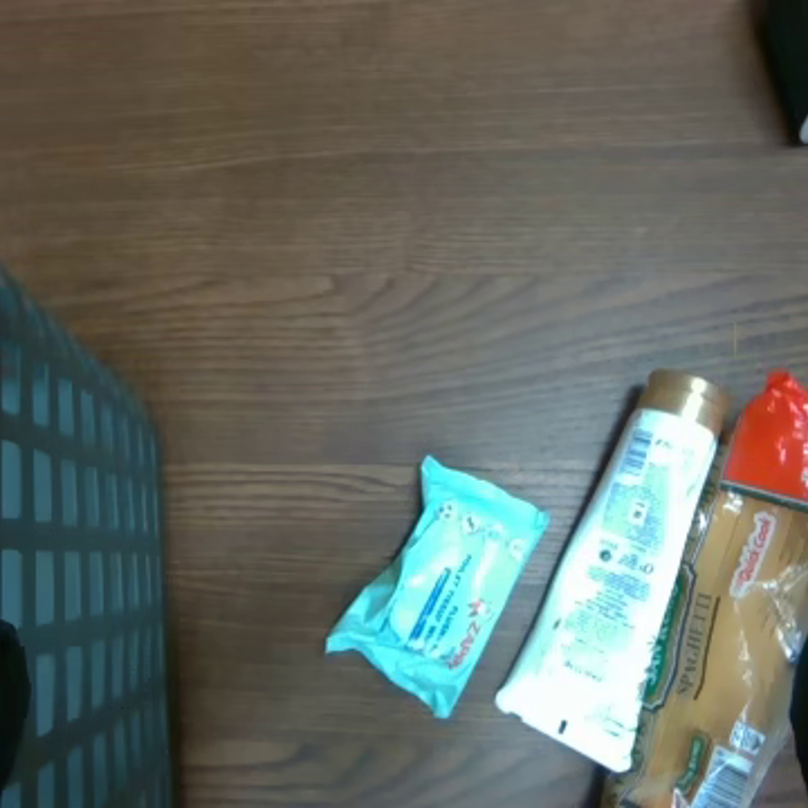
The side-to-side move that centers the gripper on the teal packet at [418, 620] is 11 millimetres right.
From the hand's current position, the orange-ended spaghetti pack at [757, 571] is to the right.
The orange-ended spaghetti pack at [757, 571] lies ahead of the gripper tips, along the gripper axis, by 228 millimetres.
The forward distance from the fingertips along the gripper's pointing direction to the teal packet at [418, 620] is 237 millimetres.
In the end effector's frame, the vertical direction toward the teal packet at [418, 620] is down.
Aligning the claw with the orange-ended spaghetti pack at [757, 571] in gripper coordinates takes 185 millimetres right and 169 millimetres down.
